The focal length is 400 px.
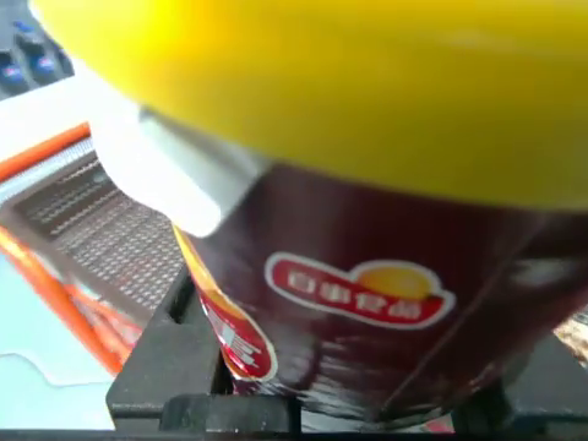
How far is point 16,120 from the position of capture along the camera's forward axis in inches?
55.80

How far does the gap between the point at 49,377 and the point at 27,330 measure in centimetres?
21.4

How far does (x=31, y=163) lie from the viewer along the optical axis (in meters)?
0.555

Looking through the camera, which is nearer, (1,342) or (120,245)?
(120,245)

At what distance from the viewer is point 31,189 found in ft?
1.796

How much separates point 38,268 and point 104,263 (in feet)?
0.258

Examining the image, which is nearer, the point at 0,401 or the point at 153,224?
the point at 153,224

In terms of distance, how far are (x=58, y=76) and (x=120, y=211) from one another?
4.055 feet

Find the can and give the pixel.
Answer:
(397, 294)

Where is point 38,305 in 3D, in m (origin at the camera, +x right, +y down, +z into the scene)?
(-0.880, 0.294, 1.386)

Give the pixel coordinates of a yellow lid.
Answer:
(397, 85)

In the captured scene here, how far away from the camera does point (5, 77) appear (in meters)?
1.449

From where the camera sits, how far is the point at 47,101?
1.484 meters

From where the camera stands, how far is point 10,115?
4.684 ft

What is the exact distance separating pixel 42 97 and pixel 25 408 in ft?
3.501

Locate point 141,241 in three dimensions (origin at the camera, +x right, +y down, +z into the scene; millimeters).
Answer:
(-221, 31, 588)

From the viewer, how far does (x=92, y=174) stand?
0.613 m

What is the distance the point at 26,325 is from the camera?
1346 mm
